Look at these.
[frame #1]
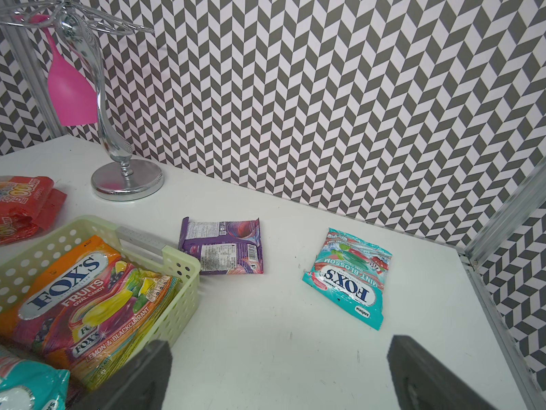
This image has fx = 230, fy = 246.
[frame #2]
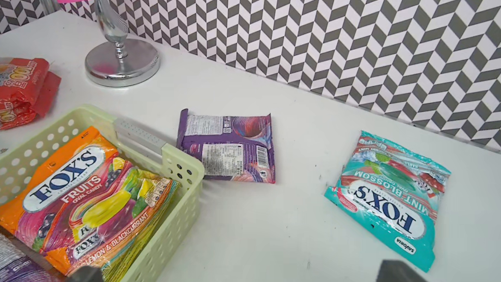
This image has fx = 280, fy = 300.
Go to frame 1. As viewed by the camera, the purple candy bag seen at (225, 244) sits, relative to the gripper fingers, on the left.
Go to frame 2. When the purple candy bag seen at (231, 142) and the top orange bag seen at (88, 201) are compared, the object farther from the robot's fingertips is the purple candy bag.
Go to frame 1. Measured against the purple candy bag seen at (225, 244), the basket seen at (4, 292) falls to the left in the image.
